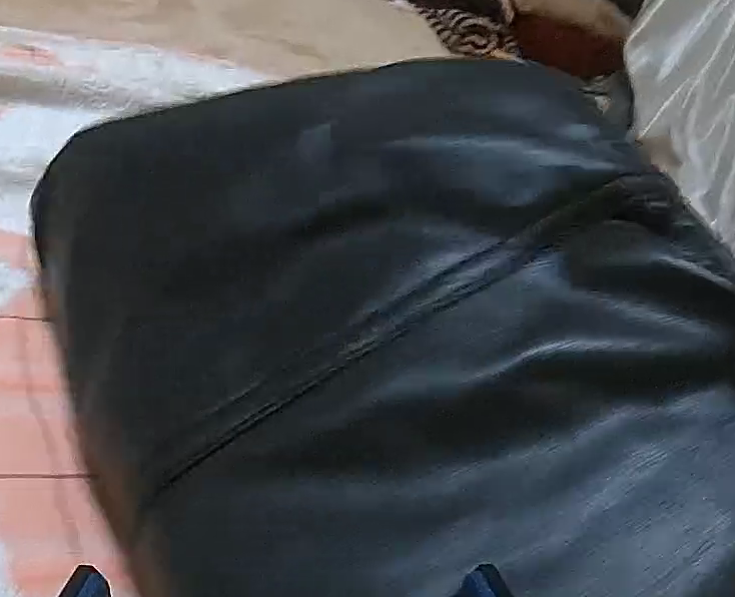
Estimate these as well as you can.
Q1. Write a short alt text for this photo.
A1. Shiny black leather-like item with a diagonal seam

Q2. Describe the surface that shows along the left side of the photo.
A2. It is a pink and white patterned surface, possibly fabric, with a few thin dark lines.

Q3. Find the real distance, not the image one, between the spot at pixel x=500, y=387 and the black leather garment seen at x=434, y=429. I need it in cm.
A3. Approximately 1.8 cm

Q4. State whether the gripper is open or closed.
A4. The gripper looks open, with its two tips well apart at the bottom edge of the photo.

